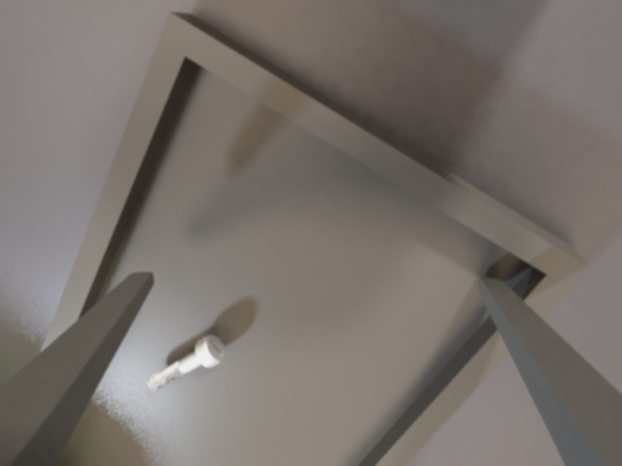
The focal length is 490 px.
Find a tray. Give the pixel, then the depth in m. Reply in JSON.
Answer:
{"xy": [288, 274], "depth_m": 0.148}

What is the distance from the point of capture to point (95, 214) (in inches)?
5.55

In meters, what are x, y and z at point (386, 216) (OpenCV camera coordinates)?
(0.021, -0.004, 0.135)

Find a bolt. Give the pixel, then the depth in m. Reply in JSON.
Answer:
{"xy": [204, 354], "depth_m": 0.153}

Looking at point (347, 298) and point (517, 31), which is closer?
point (517, 31)

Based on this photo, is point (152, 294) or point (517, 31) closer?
point (517, 31)

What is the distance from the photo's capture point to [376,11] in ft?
0.39

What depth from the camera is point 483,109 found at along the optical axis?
0.12 metres

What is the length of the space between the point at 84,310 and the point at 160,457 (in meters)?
0.07

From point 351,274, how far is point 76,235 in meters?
0.09

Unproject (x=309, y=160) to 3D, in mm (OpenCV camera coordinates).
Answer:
(0, -20, 133)

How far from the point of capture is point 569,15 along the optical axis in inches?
4.42

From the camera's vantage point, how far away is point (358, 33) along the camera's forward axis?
0.12 metres

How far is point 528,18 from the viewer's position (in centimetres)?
11.4

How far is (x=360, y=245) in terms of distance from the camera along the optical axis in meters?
0.14

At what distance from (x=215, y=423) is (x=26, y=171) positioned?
105mm

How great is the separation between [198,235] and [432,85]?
0.08 meters

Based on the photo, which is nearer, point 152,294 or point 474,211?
point 474,211

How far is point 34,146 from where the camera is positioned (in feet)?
0.49
